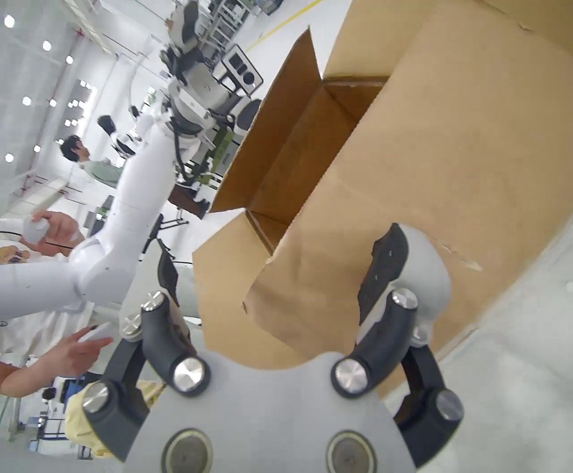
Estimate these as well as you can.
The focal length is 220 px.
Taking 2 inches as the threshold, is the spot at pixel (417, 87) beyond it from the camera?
Yep
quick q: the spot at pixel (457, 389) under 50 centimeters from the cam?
Yep
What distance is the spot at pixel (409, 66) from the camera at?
Roughly 11.0 centimeters.
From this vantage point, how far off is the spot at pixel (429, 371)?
Estimated at 6.9 centimeters.
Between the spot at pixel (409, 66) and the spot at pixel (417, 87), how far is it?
Around 1.3 centimeters, point to point.
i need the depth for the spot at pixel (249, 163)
Approximately 30.0 centimeters.
